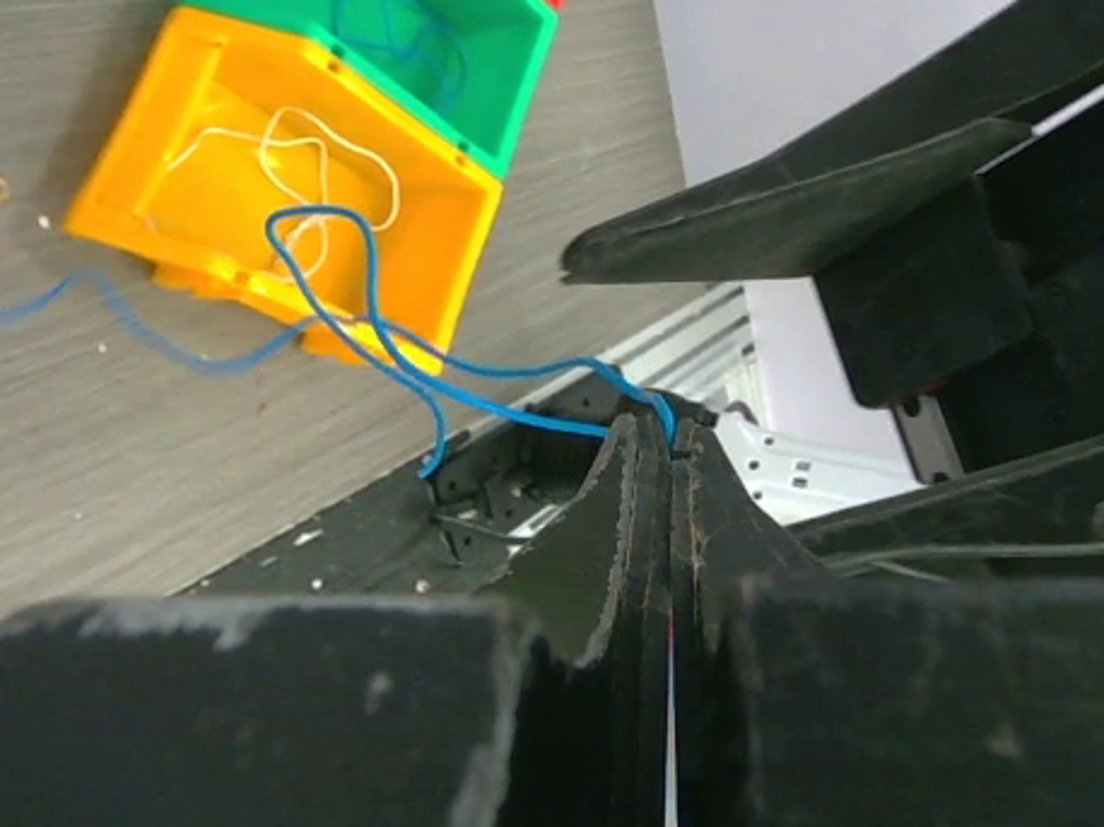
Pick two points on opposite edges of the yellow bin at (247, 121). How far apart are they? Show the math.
Physical span ≈ 18.3 cm
Opposite edges: (122, 122), (481, 248)
Span in pixels = √((481 − 122)² + (248 − 122)²) = 380 px
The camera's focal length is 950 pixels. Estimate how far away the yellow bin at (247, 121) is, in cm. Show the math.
Distance = focal length × physical span ÷ span in pixels = 950 × 18.3 ÷ 380 = 45.8 cm
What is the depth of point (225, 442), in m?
0.49
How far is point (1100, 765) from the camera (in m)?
0.03
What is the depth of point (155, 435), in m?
0.46
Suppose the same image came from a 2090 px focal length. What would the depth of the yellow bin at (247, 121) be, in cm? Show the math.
Distance = focal length × physical span ÷ span in pixels = 2090 × 18.3 ÷ 380 = 100.7 cm
